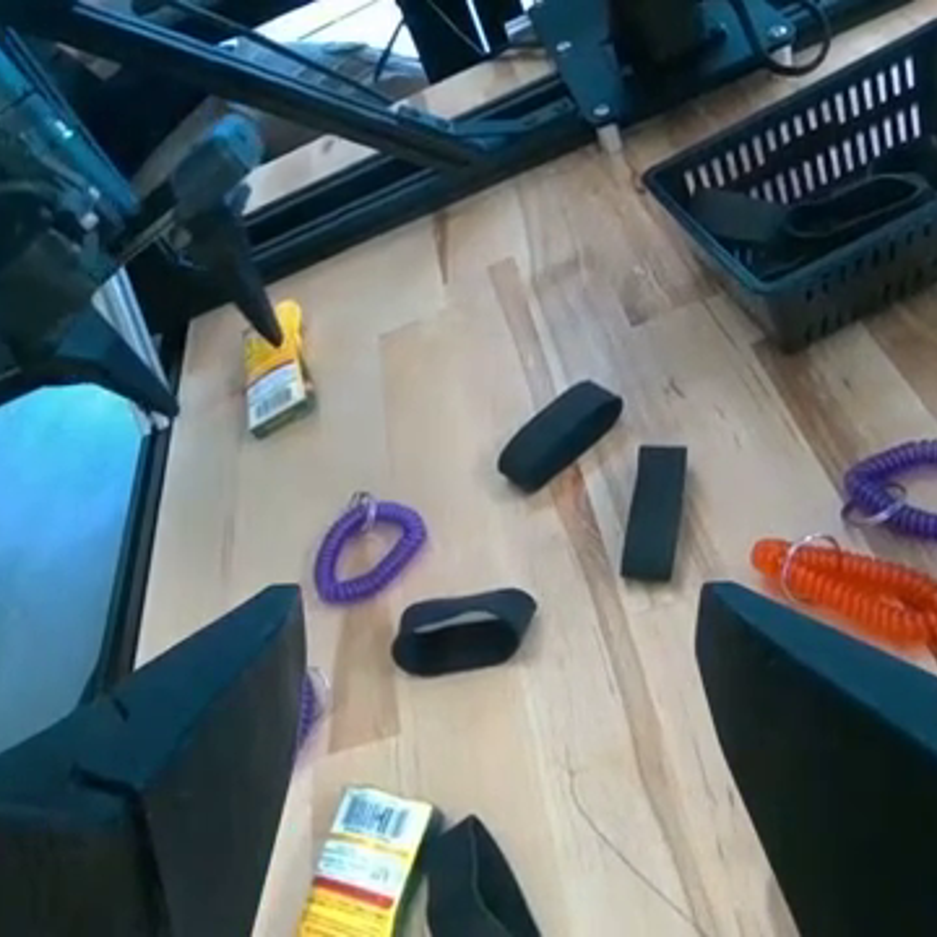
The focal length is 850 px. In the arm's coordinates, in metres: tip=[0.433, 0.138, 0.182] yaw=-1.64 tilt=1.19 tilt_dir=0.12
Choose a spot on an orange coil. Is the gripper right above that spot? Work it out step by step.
Orange coil: at (881, 594)
Where the gripper would land: below the picture
Gap right in the picture ≈ 0.062 m
Gap up in the picture ≈ 0.102 m
Picture right, in the arm's axes = (cos(yaw), sin(yaw)) = (cos(-1.64), sin(-1.64)) = (-0.069, -0.998)
Picture up, in the arm's axes = (-sin(yaw), cos(yaw)) = (0.998, -0.069)
Move = gap right · picture right + gap up · picture up = 0.062 · (-0.069, -0.998) + 0.102 · (0.998, -0.069) = (0.098, -0.069) m
Target = tip + move = (0.433, 0.138) + (0.098, -0.069) = (0.531, 0.069) m
Length of the move = √(0.098² + (-0.069)²) = 0.120 m
Lined up (within 0.02 m)? 0.120 ≥ 0.02, so no
